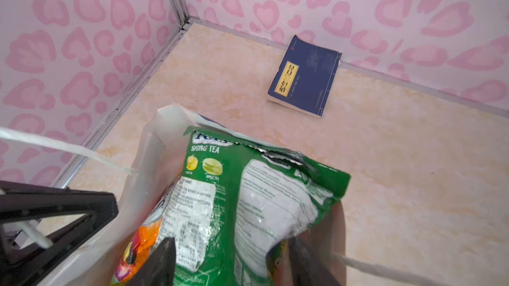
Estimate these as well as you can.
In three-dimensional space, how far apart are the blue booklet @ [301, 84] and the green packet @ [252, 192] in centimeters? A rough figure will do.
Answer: 40 cm
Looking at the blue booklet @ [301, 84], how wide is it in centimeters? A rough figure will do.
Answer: 13 cm
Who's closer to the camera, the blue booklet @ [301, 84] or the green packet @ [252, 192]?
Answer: The green packet
